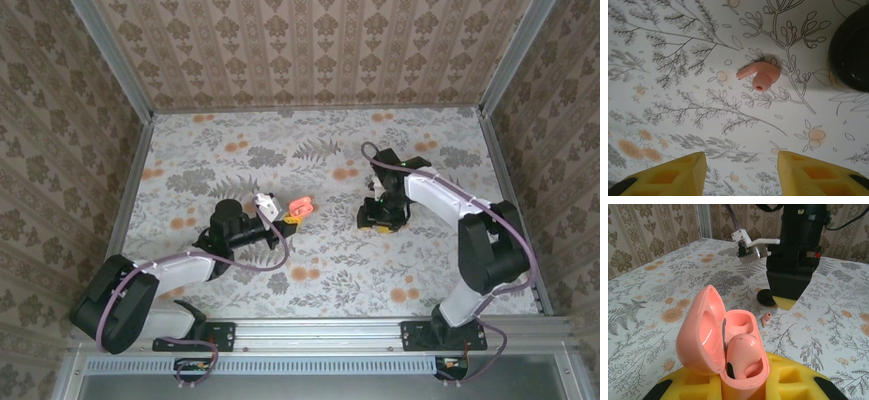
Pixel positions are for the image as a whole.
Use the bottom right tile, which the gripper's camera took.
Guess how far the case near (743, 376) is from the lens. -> The camera is 6.3 cm from the case near (743, 376).
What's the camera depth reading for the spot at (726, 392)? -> Somewhere near 6.0 cm.
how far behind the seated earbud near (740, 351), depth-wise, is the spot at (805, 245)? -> 14.8 cm more distance.
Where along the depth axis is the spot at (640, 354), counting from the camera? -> It's roughly 26.3 cm from the lens.
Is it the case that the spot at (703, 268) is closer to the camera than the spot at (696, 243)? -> Yes
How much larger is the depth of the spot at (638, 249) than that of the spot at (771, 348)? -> The gap is 27.1 cm.
